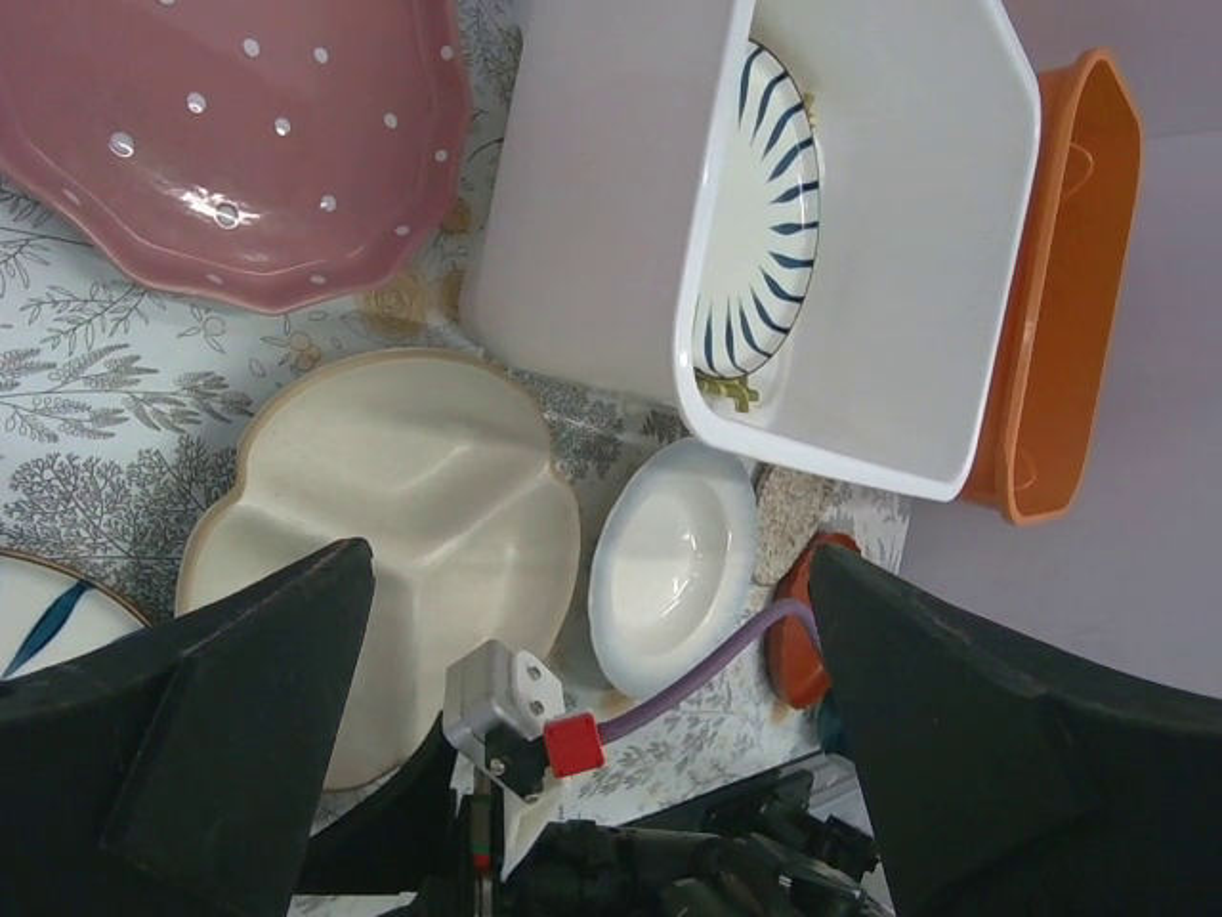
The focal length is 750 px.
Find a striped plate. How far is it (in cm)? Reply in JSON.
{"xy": [766, 218], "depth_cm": 50.1}
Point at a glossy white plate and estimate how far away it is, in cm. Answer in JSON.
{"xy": [680, 535], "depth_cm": 55.4}
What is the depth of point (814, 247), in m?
0.53
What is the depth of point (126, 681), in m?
0.08
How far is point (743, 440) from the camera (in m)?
0.29
